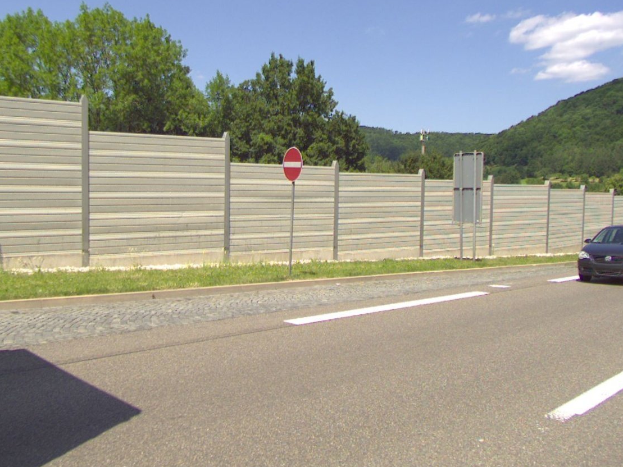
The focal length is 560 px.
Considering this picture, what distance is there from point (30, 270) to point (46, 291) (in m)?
3.47

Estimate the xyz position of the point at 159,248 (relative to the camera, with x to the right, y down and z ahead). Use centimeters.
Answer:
(-396, 39, 1415)

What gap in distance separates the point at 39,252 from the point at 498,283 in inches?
423

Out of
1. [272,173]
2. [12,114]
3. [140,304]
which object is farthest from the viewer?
[272,173]

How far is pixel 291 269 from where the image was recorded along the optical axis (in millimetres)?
13481

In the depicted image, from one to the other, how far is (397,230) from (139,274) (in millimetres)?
10279

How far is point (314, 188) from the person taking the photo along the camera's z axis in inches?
679

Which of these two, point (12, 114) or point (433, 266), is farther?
point (433, 266)

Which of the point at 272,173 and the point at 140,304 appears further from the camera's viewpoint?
the point at 272,173

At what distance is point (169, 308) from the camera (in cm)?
877

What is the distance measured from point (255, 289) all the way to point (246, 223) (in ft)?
15.7

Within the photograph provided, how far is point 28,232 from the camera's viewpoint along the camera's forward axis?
12035 mm

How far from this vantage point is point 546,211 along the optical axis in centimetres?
2522

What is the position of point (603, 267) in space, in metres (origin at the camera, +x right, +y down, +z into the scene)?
(7.15, 0.79, 15.22)

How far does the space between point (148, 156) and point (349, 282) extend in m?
5.84

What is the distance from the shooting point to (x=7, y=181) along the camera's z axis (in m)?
11.7

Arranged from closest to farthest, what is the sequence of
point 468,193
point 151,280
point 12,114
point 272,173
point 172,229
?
point 151,280
point 12,114
point 172,229
point 272,173
point 468,193

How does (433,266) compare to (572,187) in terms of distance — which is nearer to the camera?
(433,266)

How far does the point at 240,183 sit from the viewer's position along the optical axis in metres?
15.6

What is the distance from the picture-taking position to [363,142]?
51865 mm

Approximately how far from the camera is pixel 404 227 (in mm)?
19848

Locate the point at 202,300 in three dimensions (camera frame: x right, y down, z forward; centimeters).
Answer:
(-195, 116, 982)

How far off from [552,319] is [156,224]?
9.14 meters
